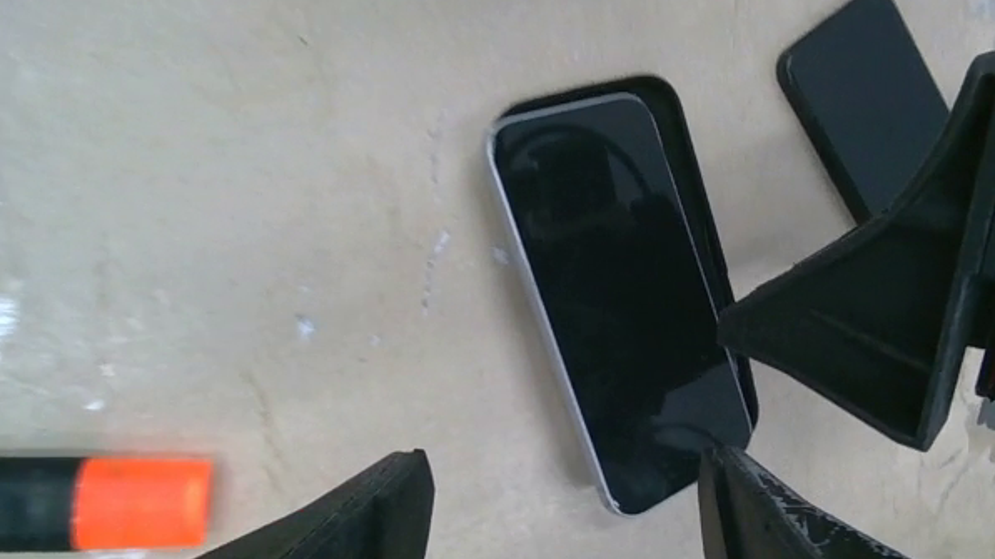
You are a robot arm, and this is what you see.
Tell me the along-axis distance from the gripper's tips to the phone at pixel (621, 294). 11.4 cm.
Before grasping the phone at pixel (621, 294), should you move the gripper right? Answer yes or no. Yes.
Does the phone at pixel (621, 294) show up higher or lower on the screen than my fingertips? Higher.
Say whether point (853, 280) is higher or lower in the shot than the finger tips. Higher.
